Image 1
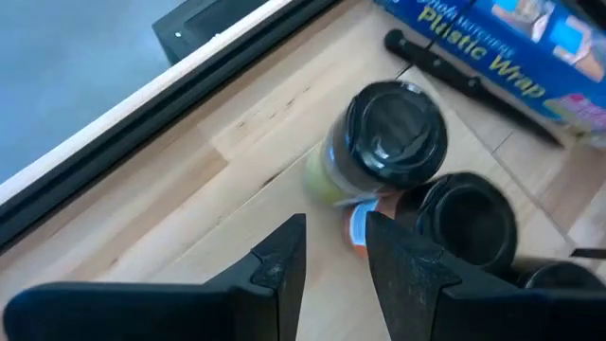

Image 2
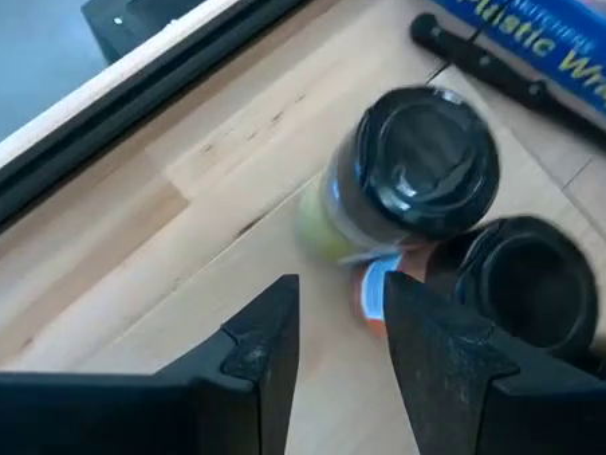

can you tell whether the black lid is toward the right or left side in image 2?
Right.
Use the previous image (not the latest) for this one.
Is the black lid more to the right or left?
Right.
